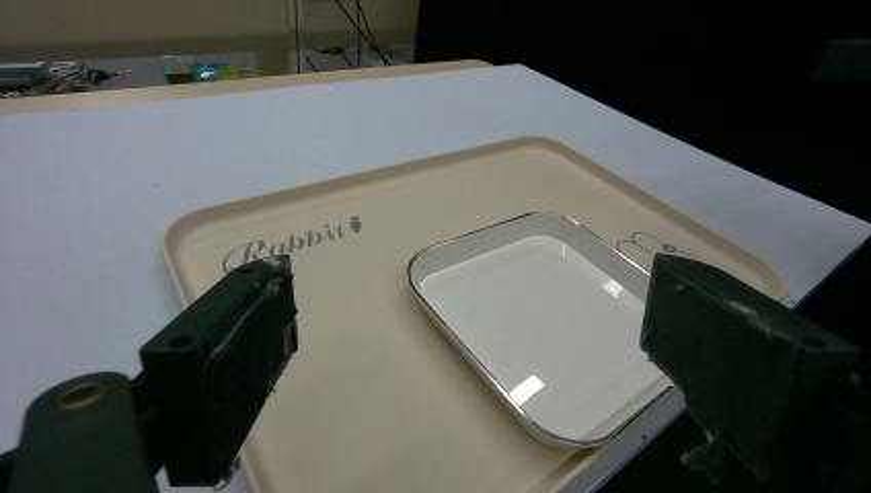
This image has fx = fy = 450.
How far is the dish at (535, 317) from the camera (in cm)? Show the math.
Real size ≈ 15.6 cm
Edge pixels: (484, 229), (639, 412)
Size in the image = √((639 - 484)² + (412 - 229)²) = 240 px
Depth = focal length × real size / size in the image = 450 × 15.6 / 240 = 29.2 cm
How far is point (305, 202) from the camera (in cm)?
34.7
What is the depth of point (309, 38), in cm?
165.5
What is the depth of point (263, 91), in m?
0.505
